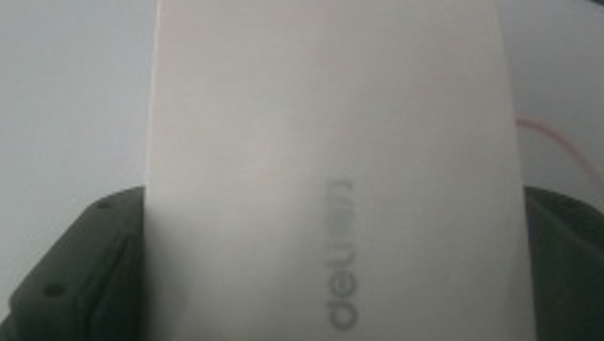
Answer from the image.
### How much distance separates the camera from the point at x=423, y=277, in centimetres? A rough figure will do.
I'd estimate 9 centimetres.

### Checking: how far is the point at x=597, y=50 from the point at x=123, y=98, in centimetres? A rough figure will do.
That's roughly 11 centimetres.

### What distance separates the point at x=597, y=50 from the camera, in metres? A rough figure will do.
It's 0.13 metres away.

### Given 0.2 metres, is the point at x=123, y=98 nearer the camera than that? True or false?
True

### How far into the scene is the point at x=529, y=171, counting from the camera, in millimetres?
The point at x=529, y=171 sits about 124 millimetres away.

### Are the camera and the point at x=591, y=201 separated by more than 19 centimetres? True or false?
False

